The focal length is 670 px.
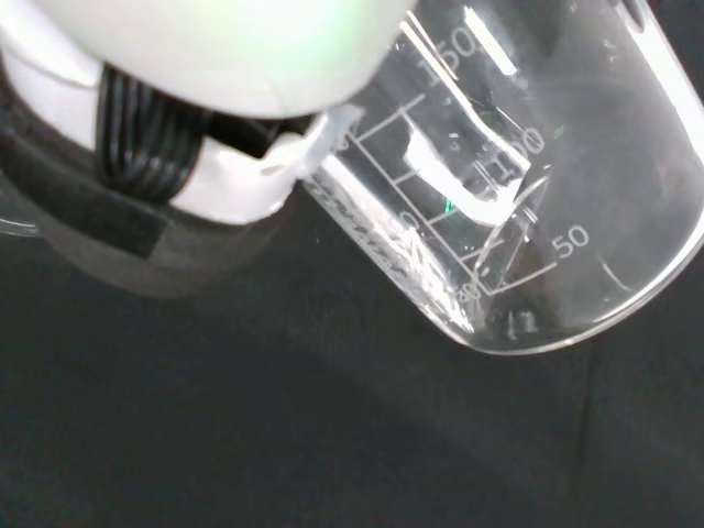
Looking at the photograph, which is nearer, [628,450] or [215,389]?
[215,389]

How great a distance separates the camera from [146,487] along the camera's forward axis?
0.687 feet

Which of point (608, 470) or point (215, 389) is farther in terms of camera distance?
point (608, 470)

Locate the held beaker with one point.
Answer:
(518,208)

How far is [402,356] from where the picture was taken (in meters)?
0.276

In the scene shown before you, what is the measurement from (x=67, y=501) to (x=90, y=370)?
38 mm

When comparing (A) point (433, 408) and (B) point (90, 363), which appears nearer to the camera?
(B) point (90, 363)

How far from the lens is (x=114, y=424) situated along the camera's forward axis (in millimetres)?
210

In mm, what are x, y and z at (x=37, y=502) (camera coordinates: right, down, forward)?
(-90, 67, 192)

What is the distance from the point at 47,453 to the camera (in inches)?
7.78

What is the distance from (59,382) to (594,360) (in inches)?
9.85

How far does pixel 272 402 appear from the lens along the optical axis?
0.787ft

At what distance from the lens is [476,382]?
0.966ft

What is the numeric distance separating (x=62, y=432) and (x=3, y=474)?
0.73 inches

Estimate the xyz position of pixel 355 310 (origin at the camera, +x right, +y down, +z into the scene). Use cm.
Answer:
(0.0, 1.8, 26.9)

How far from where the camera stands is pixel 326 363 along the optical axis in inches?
10.07

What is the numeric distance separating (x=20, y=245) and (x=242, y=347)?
78 millimetres

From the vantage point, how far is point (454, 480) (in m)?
0.273
